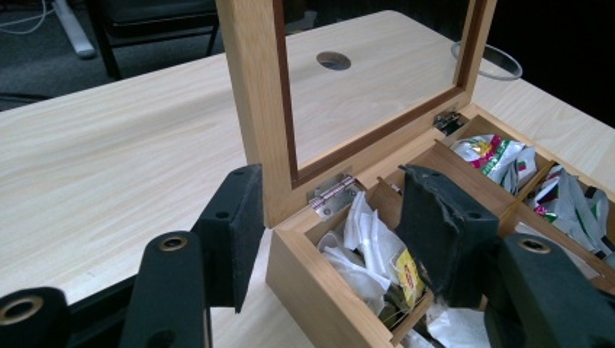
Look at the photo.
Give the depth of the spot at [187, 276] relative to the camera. ~65 mm
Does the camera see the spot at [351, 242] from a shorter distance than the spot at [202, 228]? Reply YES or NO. NO
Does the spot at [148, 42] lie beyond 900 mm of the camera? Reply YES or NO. YES
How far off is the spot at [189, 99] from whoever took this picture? ~344 mm
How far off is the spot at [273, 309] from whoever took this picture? ~216 mm
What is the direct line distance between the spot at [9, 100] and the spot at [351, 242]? ~1485 mm
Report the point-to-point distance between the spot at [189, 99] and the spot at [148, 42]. ~1030 mm
